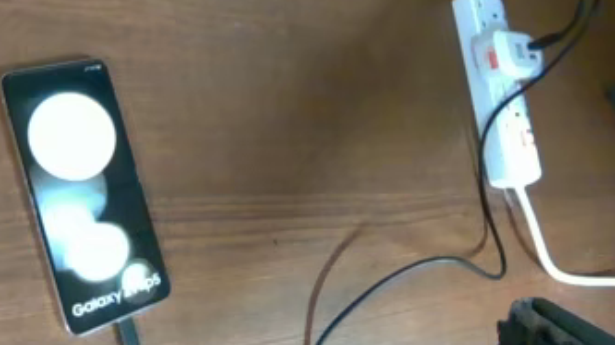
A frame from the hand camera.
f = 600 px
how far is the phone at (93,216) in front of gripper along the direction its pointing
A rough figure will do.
9 in
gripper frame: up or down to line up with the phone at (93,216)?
down
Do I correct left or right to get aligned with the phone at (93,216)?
left
